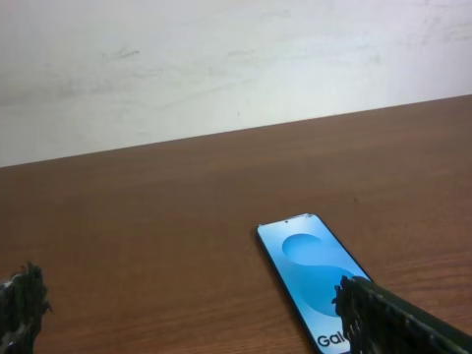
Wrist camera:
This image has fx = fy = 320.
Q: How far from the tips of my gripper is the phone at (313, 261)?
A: 25.1 centimeters
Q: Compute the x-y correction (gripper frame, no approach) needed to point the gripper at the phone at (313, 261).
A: 11.4 centimeters right / 13.9 centimeters down
